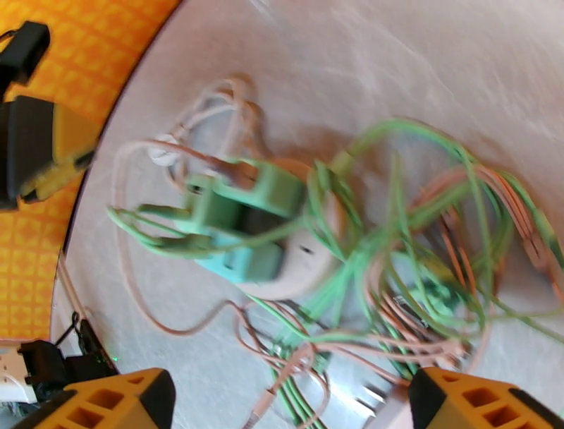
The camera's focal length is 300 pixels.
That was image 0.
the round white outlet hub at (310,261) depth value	19.0 centimetres.
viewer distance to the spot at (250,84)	27.8 centimetres.
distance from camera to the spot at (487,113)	16.9 centimetres.
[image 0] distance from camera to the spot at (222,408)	24.4 centimetres.
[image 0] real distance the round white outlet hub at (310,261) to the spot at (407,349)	9.1 centimetres.
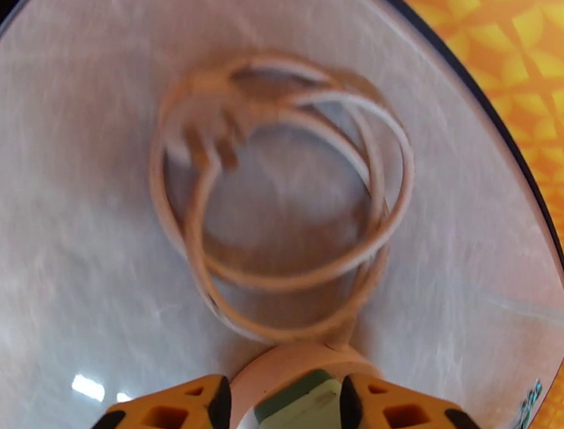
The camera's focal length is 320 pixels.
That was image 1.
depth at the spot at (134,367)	13.4 centimetres.
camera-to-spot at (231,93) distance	14.1 centimetres.
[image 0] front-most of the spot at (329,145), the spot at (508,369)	The spot at (508,369).
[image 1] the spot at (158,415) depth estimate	6.4 centimetres.
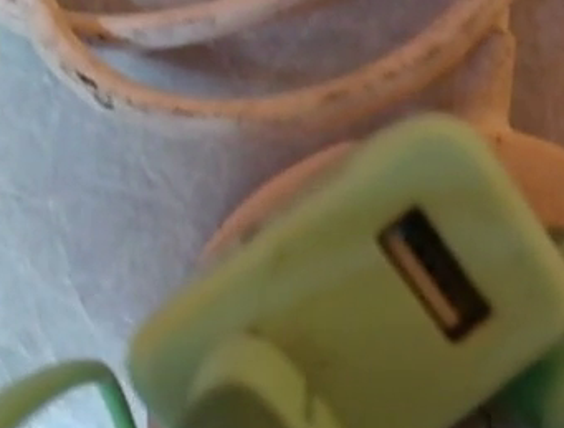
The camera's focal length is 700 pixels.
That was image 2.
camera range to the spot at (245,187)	13.4 centimetres.
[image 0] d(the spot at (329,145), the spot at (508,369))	22.0 centimetres.
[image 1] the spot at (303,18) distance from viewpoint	15.4 centimetres.
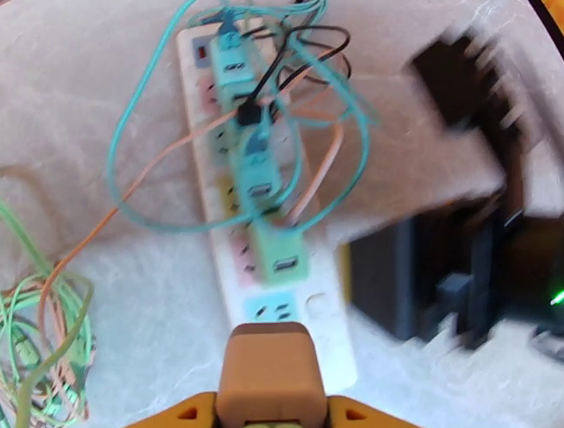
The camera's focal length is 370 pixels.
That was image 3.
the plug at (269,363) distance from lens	8.5 centimetres.
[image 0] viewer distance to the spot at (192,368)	26.7 centimetres.
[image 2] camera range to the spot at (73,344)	13.6 centimetres.
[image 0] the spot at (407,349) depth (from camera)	17.9 centimetres.
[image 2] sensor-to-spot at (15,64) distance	13.1 centimetres.
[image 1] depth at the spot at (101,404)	12.7 centimetres.
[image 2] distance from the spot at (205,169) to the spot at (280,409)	7.8 centimetres.
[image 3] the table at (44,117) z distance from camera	27.2 centimetres.
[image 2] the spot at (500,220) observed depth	6.2 centimetres.
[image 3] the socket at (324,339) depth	23.6 centimetres.
